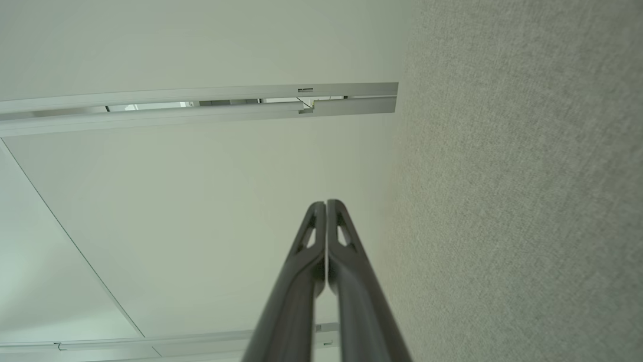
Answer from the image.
Q1. Which is nearest the camera out of the table fabric at (x=558, y=210) and pixel (x=110, y=124)?
A1. table fabric at (x=558, y=210)

Q2. How far back from the lens is pixel (x=15, y=299) (meters)? Digits only.
A2. 1.018

Q3. How far away does pixel (x=168, y=237) sit from the point where this was shot (meters)? Digits only.
A3. 0.918

Q4. Please give distance of pixel (x=635, y=110) from the table fabric at (x=558, y=210). Use meters. Digits only.
A4. 0.056

Q5. How far does pixel (x=635, y=110) lie from the point of view of this shot (meters)? Digits only.
A5. 0.111

Q6. Work out how far pixel (x=274, y=0) is from the camera's viewpoint. Use meters. Digits only.
A6. 0.586

